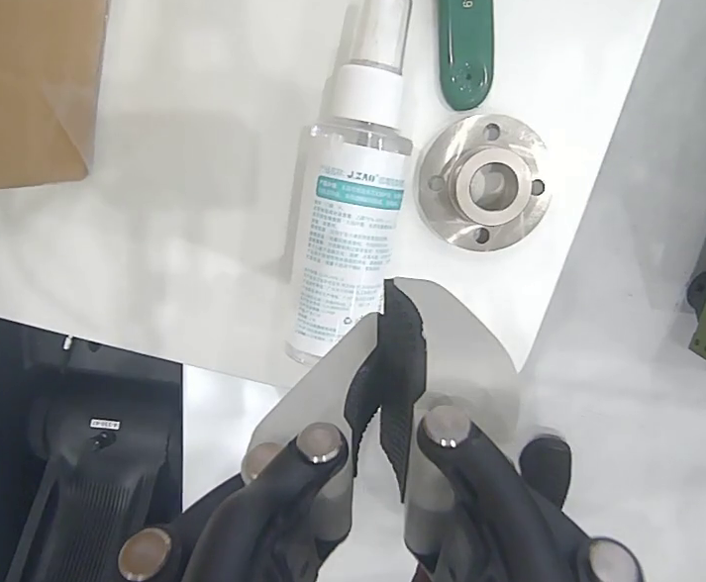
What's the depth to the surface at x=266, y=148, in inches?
Roughly 8.3 in.
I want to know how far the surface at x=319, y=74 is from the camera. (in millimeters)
Roughly 202 mm.
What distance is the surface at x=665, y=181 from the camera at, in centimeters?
Roughly 75.0 cm.
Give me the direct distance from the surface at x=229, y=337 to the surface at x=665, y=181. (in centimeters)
Roughly 80.0 cm.
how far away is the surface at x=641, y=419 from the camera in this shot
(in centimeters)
Roughly 85.1 cm.
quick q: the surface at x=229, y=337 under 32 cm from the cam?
Yes.
